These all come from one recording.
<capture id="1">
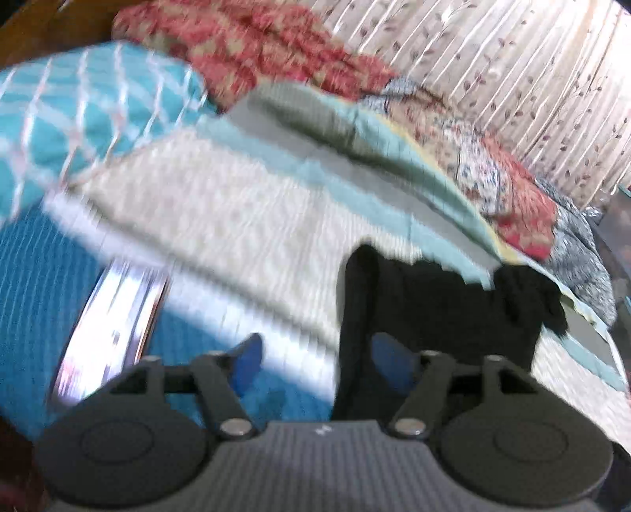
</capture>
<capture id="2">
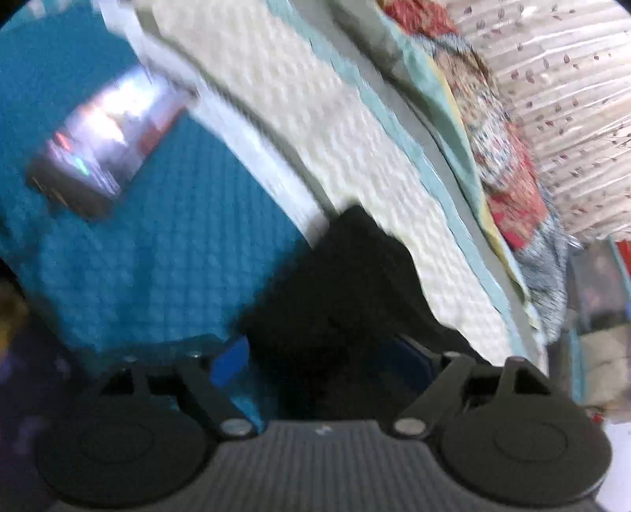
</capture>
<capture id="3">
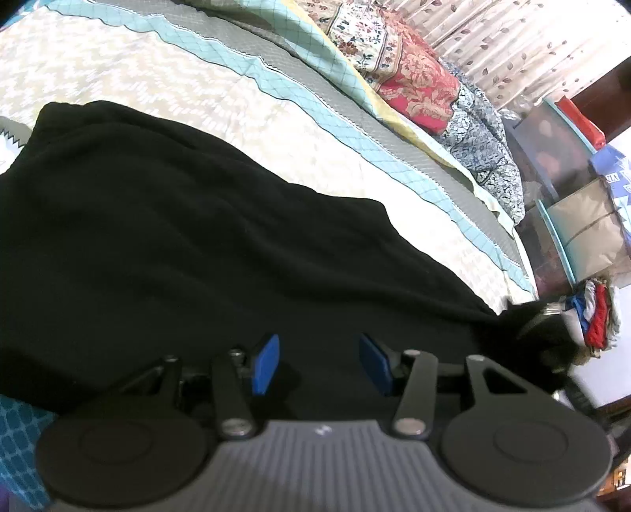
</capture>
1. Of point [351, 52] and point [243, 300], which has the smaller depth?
point [243, 300]
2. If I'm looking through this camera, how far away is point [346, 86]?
around 18.8 inches
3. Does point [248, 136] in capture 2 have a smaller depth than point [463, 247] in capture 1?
yes
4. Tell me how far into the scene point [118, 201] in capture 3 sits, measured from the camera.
around 5.5 inches
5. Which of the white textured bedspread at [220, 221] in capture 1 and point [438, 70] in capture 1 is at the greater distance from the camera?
point [438, 70] in capture 1
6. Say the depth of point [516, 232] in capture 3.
around 33.1 inches
